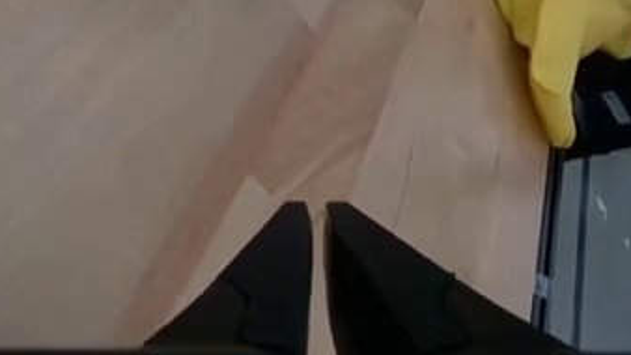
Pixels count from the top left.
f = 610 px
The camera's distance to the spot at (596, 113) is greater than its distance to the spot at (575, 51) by 235 mm.
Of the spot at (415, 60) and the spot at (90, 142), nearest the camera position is the spot at (90, 142).
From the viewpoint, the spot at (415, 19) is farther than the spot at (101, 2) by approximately 148 mm.
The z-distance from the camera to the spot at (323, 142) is 248 mm.
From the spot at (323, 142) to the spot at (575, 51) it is 236 mm.
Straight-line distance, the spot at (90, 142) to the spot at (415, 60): 197 mm.
